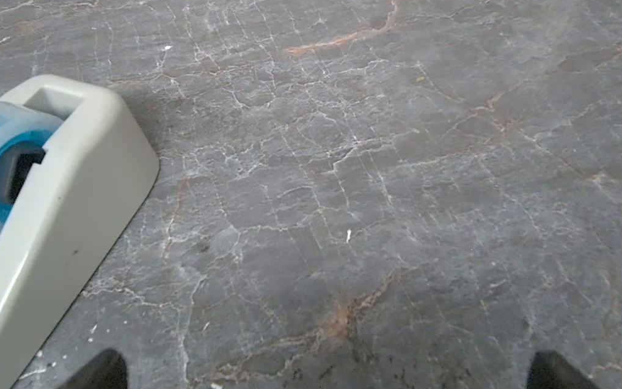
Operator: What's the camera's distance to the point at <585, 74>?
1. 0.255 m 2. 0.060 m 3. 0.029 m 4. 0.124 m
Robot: 1
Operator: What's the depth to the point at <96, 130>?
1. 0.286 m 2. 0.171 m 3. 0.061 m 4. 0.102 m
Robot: 2
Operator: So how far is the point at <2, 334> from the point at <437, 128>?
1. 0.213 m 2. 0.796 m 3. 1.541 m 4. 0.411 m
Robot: 1
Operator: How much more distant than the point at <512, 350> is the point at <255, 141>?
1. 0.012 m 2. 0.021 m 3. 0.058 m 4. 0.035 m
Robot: 3
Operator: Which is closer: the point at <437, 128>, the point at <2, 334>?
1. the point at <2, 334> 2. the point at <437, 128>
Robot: 1
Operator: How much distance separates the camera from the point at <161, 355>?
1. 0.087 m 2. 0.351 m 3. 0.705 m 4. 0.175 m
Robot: 4
